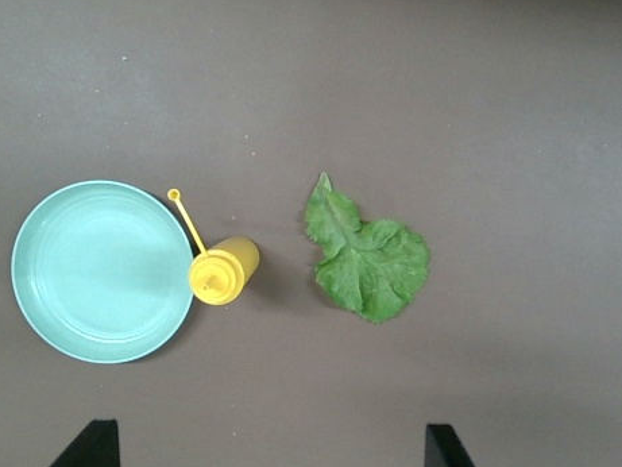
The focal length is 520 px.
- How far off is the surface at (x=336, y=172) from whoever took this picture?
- approx. 57.6cm
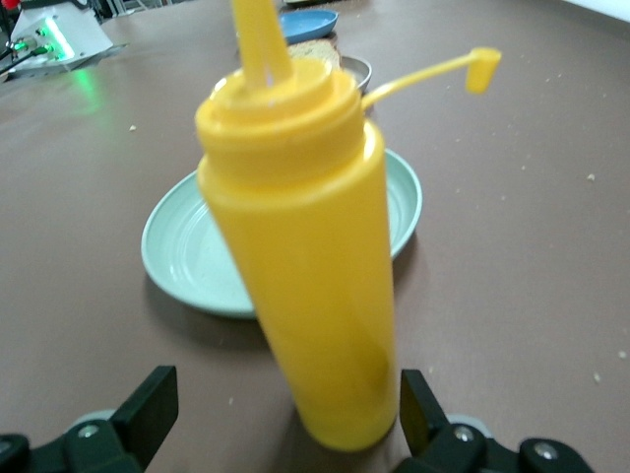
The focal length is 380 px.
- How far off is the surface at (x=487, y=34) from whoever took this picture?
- approx. 58.1cm
